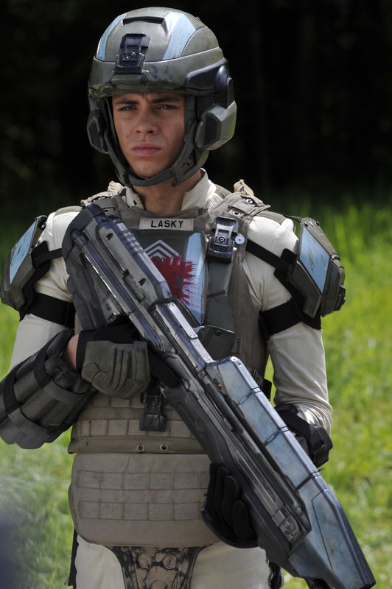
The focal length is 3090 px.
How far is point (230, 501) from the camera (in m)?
4.750
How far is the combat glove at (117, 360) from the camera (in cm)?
480.0
